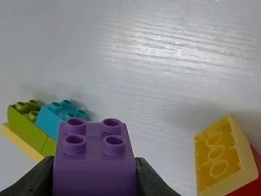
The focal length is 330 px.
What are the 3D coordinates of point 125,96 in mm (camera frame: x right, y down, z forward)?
(-4, 0, 269)

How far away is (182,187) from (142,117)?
63 mm

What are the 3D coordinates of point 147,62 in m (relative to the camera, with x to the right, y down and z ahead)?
(0.013, -0.027, 0.258)

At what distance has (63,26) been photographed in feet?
0.939

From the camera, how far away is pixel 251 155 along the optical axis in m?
0.211

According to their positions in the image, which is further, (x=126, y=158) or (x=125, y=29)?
(x=125, y=29)

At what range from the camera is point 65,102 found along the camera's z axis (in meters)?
0.286

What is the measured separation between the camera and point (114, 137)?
0.468 ft

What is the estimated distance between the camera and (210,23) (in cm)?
23.7

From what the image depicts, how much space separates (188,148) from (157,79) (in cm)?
5.7

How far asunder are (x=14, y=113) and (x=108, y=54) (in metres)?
0.095

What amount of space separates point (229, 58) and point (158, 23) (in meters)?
0.058

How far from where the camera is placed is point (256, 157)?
21.7 centimetres

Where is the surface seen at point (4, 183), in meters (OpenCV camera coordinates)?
(-0.133, 0.090, 0.337)

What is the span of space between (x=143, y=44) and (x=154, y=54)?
12 millimetres

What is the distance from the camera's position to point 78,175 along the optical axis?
0.398 ft

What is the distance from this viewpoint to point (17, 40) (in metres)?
0.309

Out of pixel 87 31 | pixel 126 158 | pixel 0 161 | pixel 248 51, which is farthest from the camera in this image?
pixel 0 161

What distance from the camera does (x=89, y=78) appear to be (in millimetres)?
281

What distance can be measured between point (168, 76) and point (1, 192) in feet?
0.579

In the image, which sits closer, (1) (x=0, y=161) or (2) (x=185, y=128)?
(2) (x=185, y=128)

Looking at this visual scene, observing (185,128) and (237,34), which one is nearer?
(237,34)

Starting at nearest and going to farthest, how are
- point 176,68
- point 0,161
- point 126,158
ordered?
1. point 126,158
2. point 176,68
3. point 0,161
